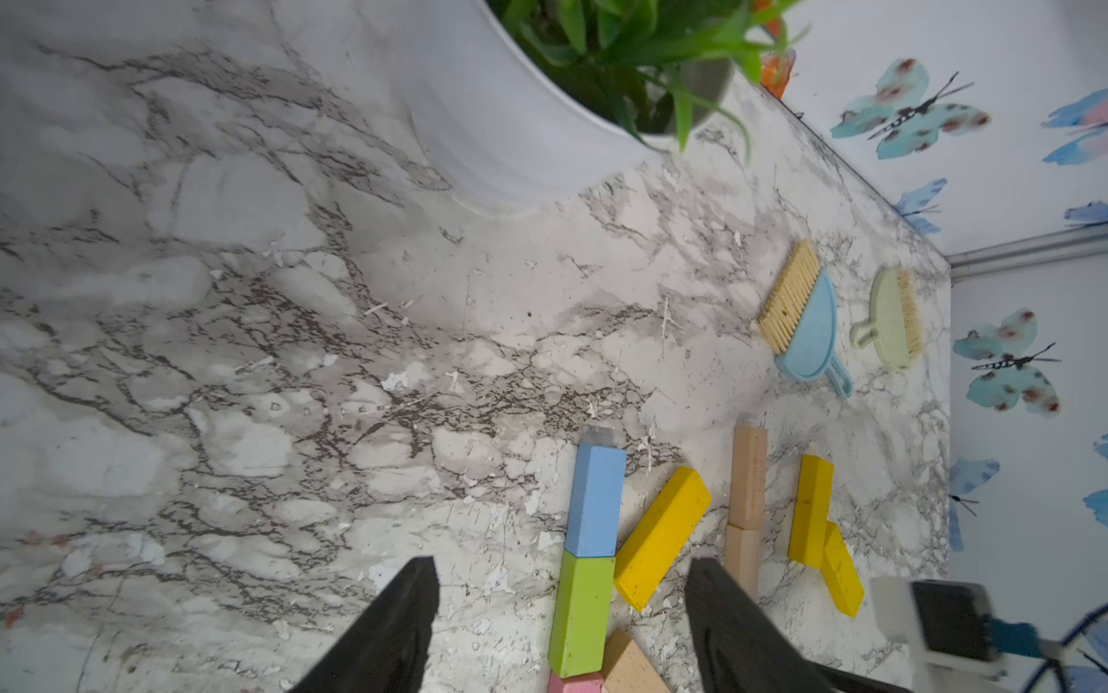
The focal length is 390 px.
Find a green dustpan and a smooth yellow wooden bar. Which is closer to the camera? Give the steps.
Green dustpan: pixel (886, 330), depth: about 46.9 cm
Smooth yellow wooden bar: pixel (652, 547), depth: about 25.4 cm
Comparison: 25.4 < 46.9
Closer: smooth yellow wooden bar
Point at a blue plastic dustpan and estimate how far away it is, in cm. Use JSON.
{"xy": [805, 359], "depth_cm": 38.2}
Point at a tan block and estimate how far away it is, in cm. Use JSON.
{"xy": [748, 453], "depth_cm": 31.4}
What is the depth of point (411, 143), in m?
0.204
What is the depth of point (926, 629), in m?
0.196
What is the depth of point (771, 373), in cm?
35.9
